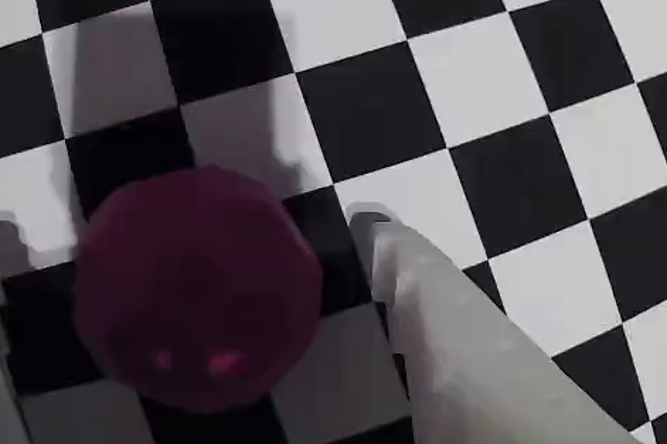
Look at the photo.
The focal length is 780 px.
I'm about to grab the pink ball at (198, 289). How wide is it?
1.3 inches

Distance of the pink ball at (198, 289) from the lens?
3.5 inches

